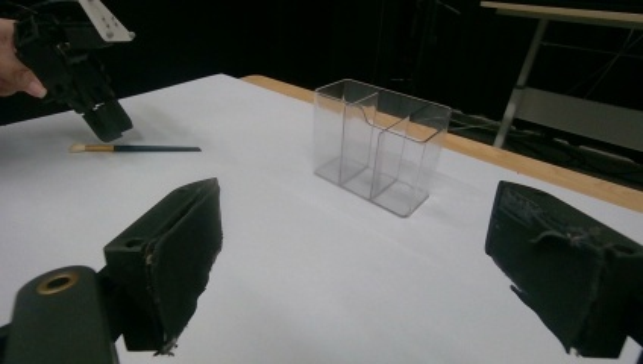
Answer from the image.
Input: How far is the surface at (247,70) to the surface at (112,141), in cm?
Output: Around 119.0 centimetres.
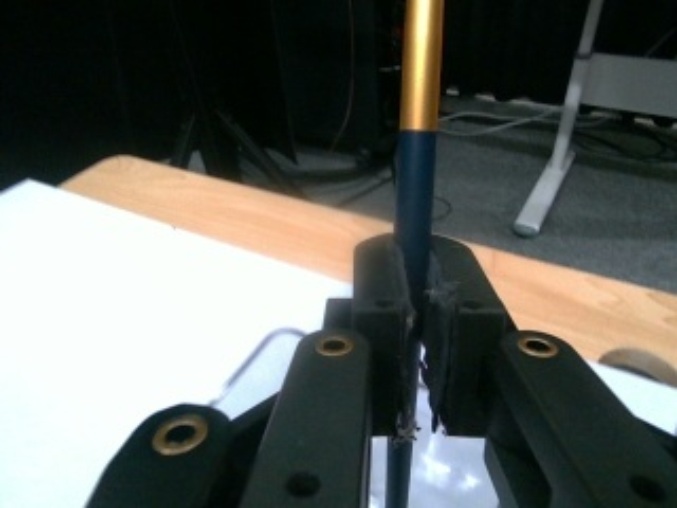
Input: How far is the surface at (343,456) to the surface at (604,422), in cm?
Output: Around 3.2 centimetres.
